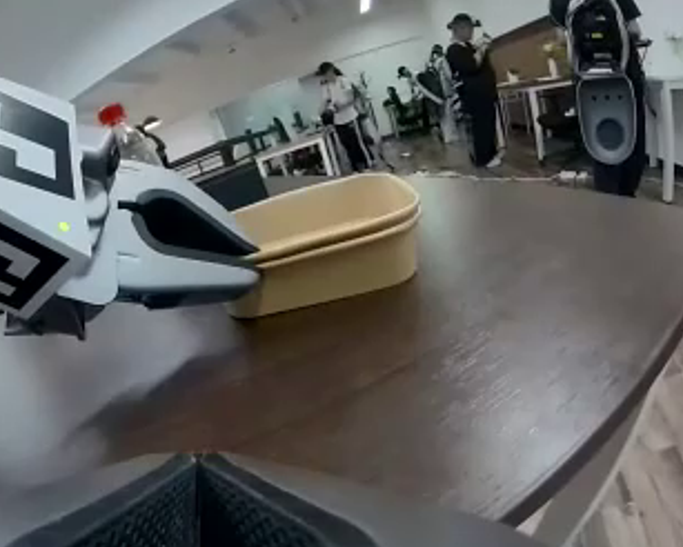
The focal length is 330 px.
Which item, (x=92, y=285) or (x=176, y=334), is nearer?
(x=92, y=285)

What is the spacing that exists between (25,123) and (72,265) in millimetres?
69

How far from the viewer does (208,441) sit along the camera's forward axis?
5.80 inches

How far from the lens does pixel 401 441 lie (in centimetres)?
13.9

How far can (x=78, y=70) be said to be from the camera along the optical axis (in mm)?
2300

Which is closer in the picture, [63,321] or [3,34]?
[63,321]

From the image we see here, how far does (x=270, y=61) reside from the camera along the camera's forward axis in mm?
4350

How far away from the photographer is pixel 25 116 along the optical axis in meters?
0.093

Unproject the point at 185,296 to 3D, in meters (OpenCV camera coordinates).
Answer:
(-0.089, 0.014, 0.182)

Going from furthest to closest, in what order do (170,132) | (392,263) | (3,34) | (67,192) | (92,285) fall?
(170,132), (3,34), (392,263), (92,285), (67,192)

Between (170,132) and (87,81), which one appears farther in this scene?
(170,132)

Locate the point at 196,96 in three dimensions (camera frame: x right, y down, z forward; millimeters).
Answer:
(-1905, -2628, 4261)

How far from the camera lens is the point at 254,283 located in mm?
216

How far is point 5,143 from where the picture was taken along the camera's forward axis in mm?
81

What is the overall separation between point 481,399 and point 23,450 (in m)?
0.266

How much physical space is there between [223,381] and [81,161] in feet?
0.488

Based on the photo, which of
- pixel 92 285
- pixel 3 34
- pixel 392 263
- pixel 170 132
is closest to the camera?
pixel 92 285

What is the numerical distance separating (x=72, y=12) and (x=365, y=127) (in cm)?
350.6

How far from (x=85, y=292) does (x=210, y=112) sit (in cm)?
515.5

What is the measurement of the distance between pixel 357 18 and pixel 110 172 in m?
5.768

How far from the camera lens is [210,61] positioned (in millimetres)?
4080

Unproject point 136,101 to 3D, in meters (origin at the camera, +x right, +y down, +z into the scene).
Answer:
(-2.819, -2.670, 4.038)

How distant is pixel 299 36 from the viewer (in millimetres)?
4339
